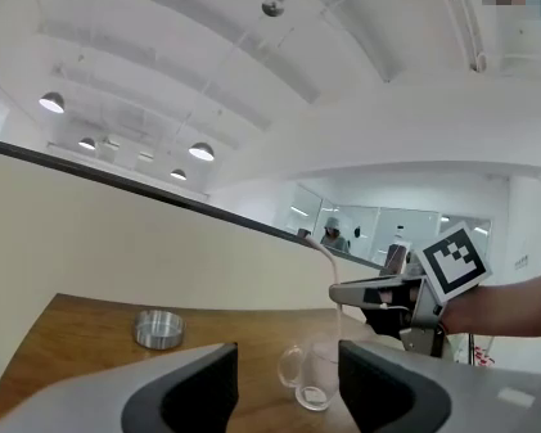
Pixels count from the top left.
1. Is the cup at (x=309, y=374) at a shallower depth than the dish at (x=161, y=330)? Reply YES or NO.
YES
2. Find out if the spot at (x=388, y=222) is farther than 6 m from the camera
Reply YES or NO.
NO
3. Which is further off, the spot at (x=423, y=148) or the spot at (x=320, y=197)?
the spot at (x=320, y=197)
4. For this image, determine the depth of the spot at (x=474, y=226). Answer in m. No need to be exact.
2.4 m
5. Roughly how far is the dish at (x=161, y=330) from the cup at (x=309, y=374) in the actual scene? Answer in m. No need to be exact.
0.3 m
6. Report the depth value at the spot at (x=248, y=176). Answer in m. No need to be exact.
4.9 m
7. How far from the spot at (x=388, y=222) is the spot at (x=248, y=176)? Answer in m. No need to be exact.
3.4 m
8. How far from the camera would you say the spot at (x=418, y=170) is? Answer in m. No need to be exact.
1.8 m
